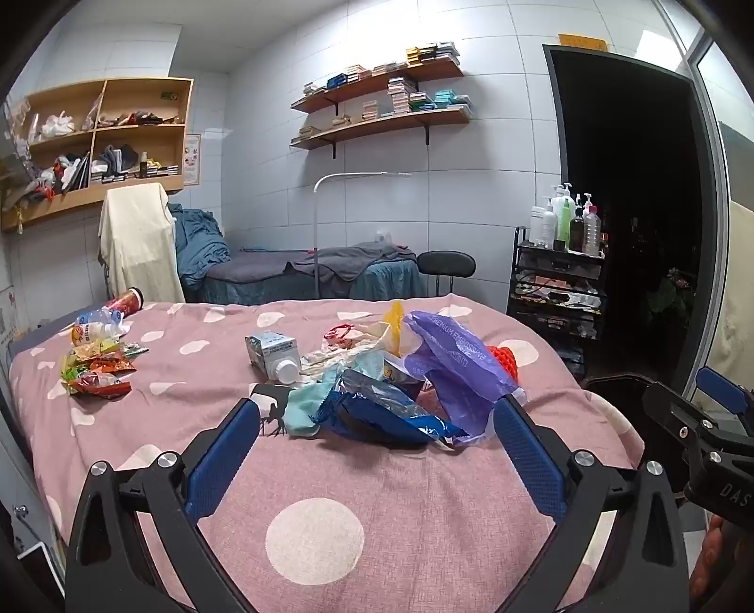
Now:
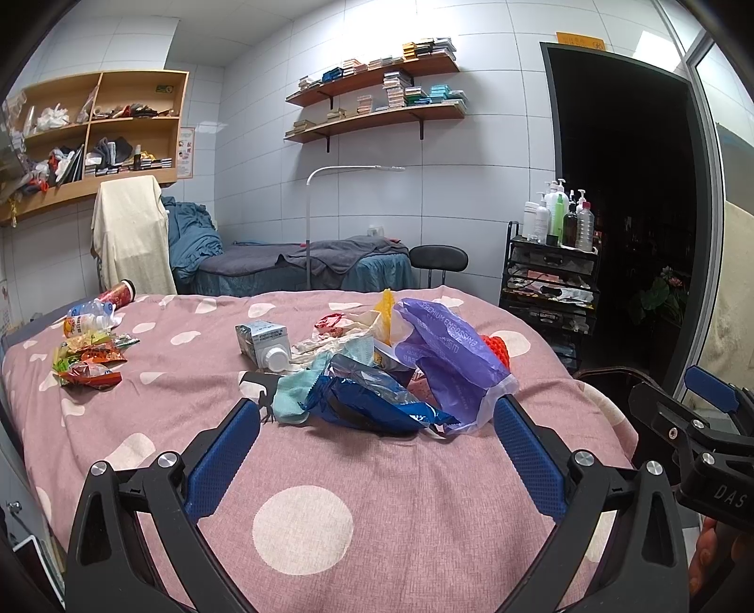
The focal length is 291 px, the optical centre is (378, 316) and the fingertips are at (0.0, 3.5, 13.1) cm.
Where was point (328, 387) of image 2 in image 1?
[339, 402]
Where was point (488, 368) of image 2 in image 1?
[497, 382]
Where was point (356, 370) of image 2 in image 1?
[366, 384]
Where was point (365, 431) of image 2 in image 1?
[375, 443]
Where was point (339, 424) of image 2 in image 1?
[350, 437]
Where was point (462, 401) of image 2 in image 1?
[471, 412]
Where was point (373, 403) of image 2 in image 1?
[384, 417]
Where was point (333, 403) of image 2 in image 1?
[344, 417]
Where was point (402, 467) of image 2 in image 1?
[411, 479]
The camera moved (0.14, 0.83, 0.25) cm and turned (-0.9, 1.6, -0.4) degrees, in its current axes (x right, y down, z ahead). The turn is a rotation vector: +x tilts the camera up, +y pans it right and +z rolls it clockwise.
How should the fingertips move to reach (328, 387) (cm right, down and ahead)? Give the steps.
Same point in image 1: (339, 402)
Lens distortion: small
Corrected for the turn = (339, 402) rotated by (0.9, -1.6, 0.4) degrees = (330, 397)
Parallax in y = 397 - 387 = 10 px
Pixels from centre = 397 - 316 = 81 px
Depth = (focal length * move down - pixels from centre * move ahead) / parallax = (291 * 0.83 - 81 * 0.25) / 10 = (241.53 - 20.25) / 10 = 221.28 / 10 = 22.1 cm
Right of the camera ~ -4.0 cm
Down from the camera ~ 5.6 cm
From the fingertips = (right, down, depth) - fingertips = (-4.0, 5.6, 22.1) - (0.0, 3.5, 13.1) = (-4.0, 2.1, 9.0) cm
If I closed now, would that point be between the fingertips? no
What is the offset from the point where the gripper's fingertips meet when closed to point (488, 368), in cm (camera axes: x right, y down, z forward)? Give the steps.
Same point in image 1: (497, 382)
Lens distortion: small
Corrected for the turn = (497, 382) rotated by (0.9, -1.6, 0.4) degrees = (487, 377)
Parallax in y = 377 - 368 = 9 px, too small to triangulate
Estimated depth ~ 21.1 cm
Right of the camera ~ 8.5 cm
Down from the camera ~ 4.1 cm
From the fingertips = (right, down, depth) - fingertips = (8.5, 4.1, 21.1) - (0.0, 3.5, 13.1) = (8.5, 0.6, 8.0) cm
If I closed now, would that point be between the fingertips? no
